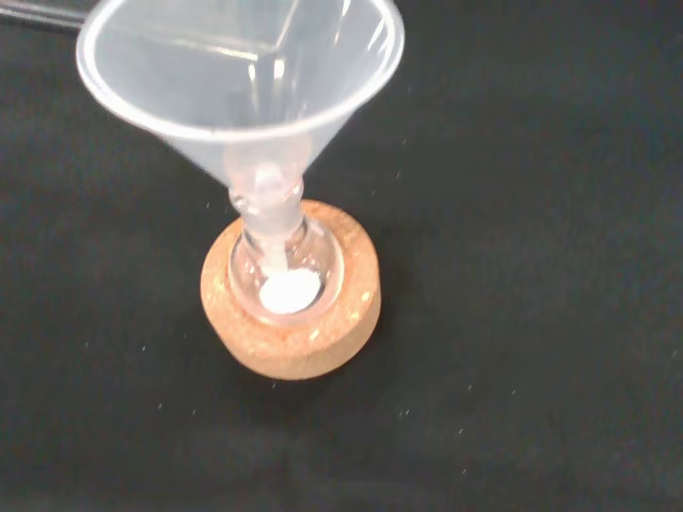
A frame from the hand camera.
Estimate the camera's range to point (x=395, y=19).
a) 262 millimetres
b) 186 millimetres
b)
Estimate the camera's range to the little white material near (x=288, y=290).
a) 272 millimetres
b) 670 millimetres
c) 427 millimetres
a)
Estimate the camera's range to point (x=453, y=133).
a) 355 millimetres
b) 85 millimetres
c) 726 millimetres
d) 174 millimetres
a)
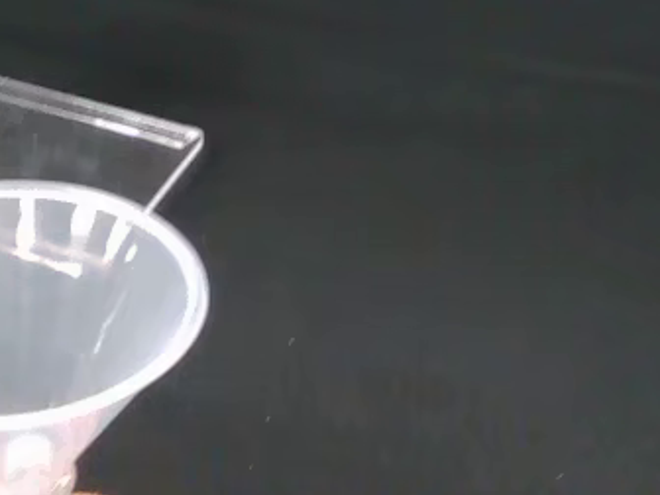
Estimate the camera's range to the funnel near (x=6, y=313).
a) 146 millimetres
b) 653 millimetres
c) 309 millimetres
c)
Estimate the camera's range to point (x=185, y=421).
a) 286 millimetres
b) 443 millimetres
b)
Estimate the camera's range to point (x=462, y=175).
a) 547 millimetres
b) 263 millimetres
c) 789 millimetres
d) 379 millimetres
a)
